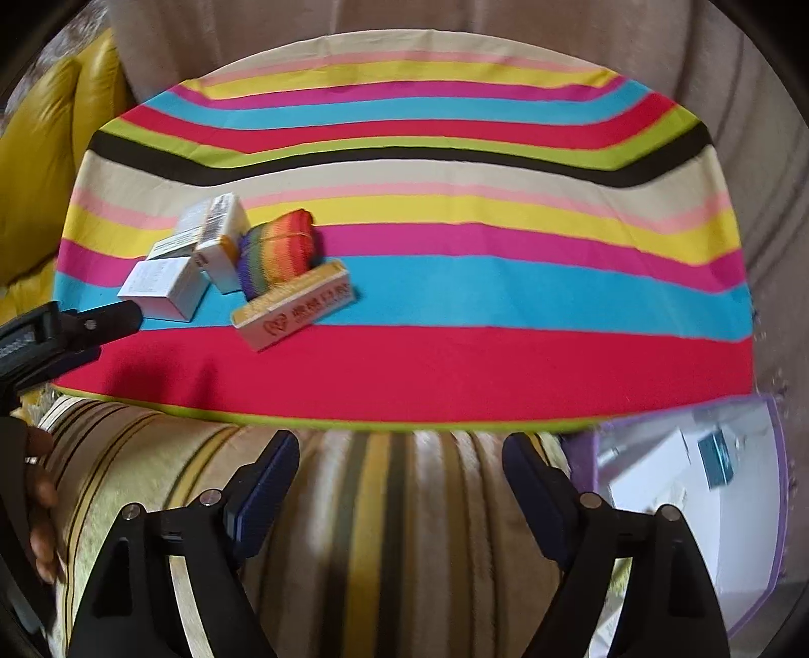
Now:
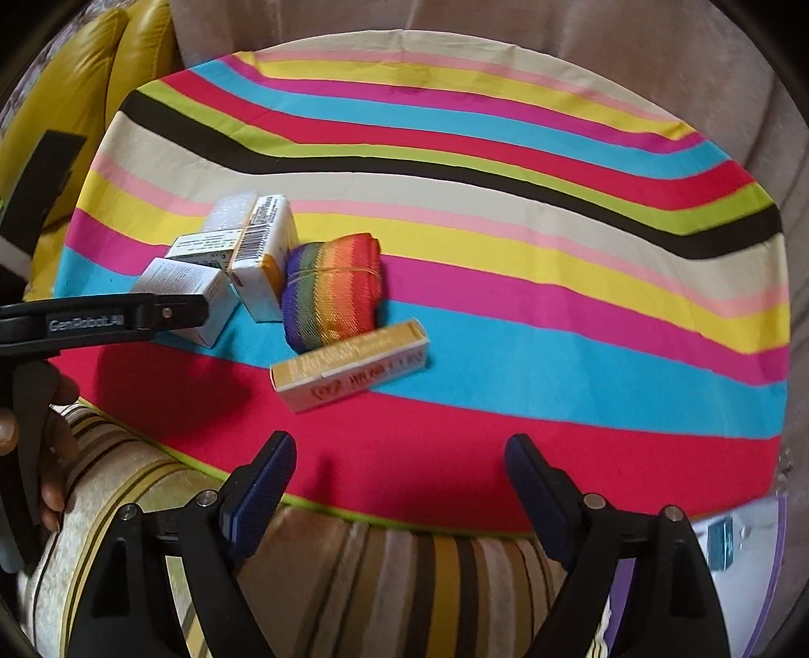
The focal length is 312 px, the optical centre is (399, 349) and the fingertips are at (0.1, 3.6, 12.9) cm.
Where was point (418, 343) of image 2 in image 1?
[340, 274]
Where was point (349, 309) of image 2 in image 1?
[288, 263]
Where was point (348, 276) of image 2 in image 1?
[286, 240]
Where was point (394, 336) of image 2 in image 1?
[321, 273]
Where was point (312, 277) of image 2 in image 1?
[259, 246]
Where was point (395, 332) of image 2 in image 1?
[322, 270]
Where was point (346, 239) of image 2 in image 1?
[284, 216]
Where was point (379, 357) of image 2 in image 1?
[311, 289]
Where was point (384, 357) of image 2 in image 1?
[314, 289]
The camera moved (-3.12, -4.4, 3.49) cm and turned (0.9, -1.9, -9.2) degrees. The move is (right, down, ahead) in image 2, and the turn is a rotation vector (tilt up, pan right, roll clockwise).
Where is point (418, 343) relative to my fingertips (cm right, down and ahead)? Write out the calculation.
Match in image 1: (340, 274)
Lens distortion: small
Corrected for the turn = (340, 274) rotated by (-0.9, 1.9, 9.2) degrees = (363, 272)
Shift in y = 272 - 343 = -71 px
Pixels from centre = 272 - 349 = -77 px
Depth = (focal length * move down - pixels from centre * move ahead) / shift = (312 * (-4.4) - (-77) * 3.49) / (-71) = (-1372.8 - (-268.73)) / (-71) = -1104.07 / (-71) = 15.6 cm
Right of the camera = (x - centre x) * depth / focal length = (418 - 399) * 15.6 / 312 = 0.9 cm
Down from the camera = (y - centre y) * depth / focal length = (343 - 349) * 15.6 / 312 = -0.3 cm
Offset = (right, down, depth) - fingertips = (0.9, -0.3, 15.6) - (0.1, 3.6, 12.9) = (0.8, -3.9, 2.7) cm
Would closing now pinch that exact spot? no
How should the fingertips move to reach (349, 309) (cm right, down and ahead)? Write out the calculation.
Match in image 1: (288, 263)
Lens distortion: too large to triangulate
Depth: about 16.1 cm
Right of the camera = (x - centre x) * depth / focal length = (349 - 399) * 16.1 / 312 = -2.6 cm
Down from the camera = (y - centre y) * depth / focal length = (309 - 349) * 16.1 / 312 = -2.1 cm
Offset = (right, down, depth) - fingertips = (-2.6, -2.1, 16.1) - (0.1, 3.6, 12.9) = (-2.7, -5.7, 3.2) cm
Would closing now pinch that exact spot? no
